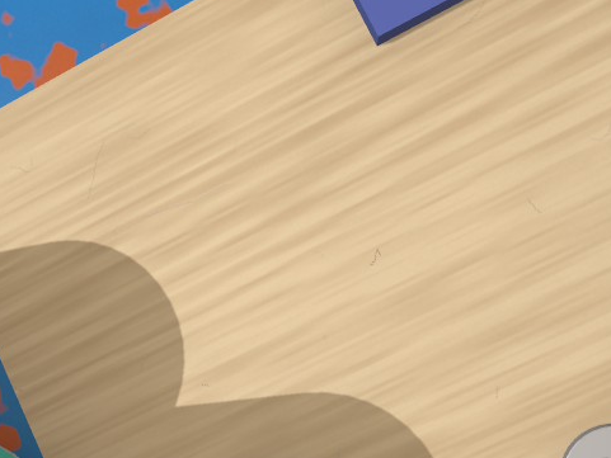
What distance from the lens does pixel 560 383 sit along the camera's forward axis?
0.403ft

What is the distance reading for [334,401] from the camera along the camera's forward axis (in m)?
0.126

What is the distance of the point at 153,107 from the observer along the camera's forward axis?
0.439ft

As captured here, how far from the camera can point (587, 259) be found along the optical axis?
4.88 inches

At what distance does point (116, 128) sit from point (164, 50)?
22 millimetres

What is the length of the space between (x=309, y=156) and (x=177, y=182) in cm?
3.2

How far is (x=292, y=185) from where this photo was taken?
0.427 feet

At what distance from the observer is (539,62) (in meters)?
0.127

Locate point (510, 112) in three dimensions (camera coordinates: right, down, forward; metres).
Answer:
(0.046, -0.026, 0.127)

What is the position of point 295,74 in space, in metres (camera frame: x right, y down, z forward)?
(-0.003, -0.037, 0.132)

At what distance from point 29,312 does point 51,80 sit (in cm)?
5.8

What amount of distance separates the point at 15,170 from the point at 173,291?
0.051 m

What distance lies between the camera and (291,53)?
13.2 cm

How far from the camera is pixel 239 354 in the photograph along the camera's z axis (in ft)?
0.422

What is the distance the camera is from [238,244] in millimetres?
130

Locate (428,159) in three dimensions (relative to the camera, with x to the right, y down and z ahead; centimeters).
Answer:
(2.8, -1.6, 12.8)

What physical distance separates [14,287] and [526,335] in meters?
0.122
